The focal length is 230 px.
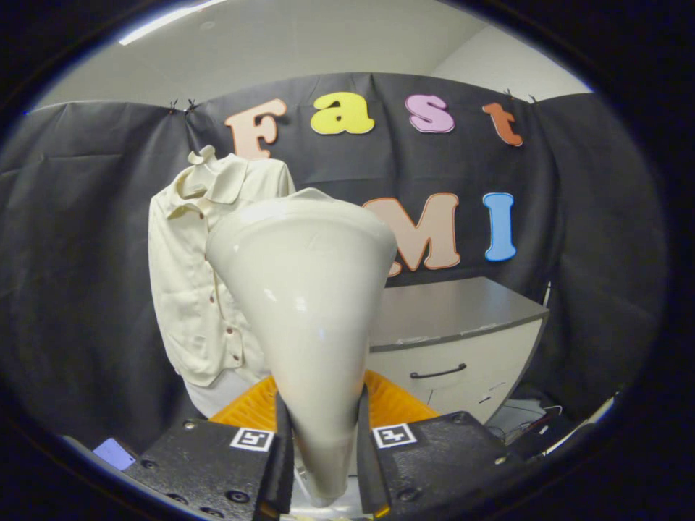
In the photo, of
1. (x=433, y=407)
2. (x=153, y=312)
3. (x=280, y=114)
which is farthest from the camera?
(x=280, y=114)

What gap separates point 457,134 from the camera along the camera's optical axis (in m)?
0.66

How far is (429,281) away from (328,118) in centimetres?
74.9

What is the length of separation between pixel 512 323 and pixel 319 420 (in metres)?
0.42

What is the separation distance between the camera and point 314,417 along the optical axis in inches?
3.26

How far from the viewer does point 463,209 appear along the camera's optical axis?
2.353 feet

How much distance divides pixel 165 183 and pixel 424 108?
1011 mm

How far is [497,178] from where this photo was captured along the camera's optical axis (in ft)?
2.23

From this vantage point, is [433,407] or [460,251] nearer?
[433,407]

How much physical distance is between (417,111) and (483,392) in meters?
1.00

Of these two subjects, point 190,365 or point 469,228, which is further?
point 469,228

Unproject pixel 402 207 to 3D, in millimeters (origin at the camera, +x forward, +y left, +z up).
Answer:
(727, -181, 198)

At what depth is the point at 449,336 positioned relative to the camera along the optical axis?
35.0cm

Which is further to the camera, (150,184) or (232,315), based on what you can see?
(150,184)

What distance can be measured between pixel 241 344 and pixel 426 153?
833 mm

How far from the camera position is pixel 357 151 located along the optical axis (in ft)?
2.28

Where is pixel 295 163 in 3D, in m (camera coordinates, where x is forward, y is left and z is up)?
(0.713, 0.171, 0.380)

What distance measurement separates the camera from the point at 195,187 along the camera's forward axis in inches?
16.10

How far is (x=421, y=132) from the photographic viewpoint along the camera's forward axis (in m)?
0.67

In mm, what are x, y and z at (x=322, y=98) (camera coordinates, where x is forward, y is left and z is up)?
(652, 74, 692)

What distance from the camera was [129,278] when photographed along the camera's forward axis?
496 millimetres

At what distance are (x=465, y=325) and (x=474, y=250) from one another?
0.48 metres

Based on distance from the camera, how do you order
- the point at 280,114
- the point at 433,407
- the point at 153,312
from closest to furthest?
the point at 433,407 < the point at 153,312 < the point at 280,114
